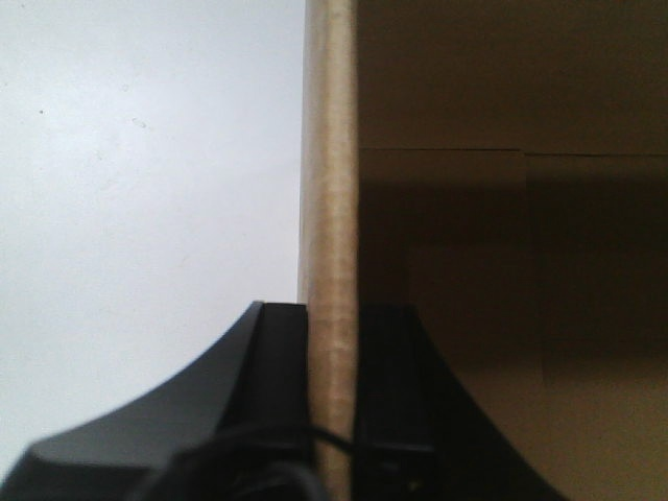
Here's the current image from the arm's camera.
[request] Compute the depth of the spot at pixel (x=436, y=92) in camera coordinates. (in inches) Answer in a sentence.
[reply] The distance from the camera to the spot at pixel (x=436, y=92) is 9.8 inches.
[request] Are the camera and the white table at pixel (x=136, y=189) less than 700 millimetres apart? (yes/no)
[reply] Yes.
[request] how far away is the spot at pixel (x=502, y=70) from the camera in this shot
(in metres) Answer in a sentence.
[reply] The spot at pixel (x=502, y=70) appears at a camera distance of 0.227 metres.
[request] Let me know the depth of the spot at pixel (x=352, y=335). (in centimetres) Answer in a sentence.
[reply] In this image, the depth of the spot at pixel (x=352, y=335) is roughly 9.1 centimetres.
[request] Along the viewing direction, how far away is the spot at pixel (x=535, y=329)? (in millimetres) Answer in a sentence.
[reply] The spot at pixel (x=535, y=329) sits 338 millimetres from the camera.
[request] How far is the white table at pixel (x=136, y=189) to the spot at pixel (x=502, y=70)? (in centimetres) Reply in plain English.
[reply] Straight-line distance, the white table at pixel (x=136, y=189) to the spot at pixel (x=502, y=70): 25.8 centimetres.
